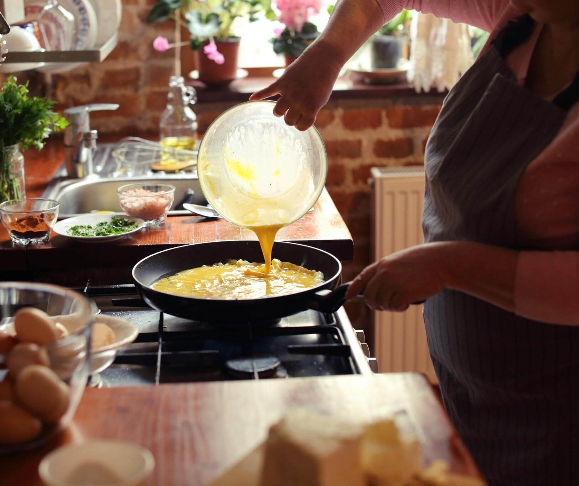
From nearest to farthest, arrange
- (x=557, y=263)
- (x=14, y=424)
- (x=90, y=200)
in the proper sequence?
1. (x=14, y=424)
2. (x=557, y=263)
3. (x=90, y=200)

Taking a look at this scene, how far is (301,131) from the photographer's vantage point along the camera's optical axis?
4.43ft

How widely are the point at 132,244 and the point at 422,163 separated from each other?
156cm

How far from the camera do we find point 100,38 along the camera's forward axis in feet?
8.13

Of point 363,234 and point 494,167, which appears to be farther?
point 363,234

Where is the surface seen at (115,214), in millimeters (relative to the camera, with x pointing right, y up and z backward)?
(-458, 74, -1834)

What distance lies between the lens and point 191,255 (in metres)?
1.46

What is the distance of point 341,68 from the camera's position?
135cm

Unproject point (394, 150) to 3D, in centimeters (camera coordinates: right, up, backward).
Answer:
(43, 38, -285)

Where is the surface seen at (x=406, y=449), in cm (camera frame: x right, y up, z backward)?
(11, -20, -68)

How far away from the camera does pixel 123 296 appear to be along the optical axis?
1.38 metres

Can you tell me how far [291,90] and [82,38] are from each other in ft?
4.44

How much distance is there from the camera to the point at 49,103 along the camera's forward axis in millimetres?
1771

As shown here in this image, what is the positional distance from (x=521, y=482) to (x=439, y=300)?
34cm

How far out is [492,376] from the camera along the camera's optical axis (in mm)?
1175

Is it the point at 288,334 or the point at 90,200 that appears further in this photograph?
the point at 90,200

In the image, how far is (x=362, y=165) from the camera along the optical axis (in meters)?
2.86

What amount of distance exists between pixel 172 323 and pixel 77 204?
3.65 ft

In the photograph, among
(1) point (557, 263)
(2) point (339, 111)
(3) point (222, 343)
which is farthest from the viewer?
(2) point (339, 111)

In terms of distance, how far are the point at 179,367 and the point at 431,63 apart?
1.96m

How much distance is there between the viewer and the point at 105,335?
100 cm

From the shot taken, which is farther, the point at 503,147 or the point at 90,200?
the point at 90,200

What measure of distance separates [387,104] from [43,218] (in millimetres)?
1601
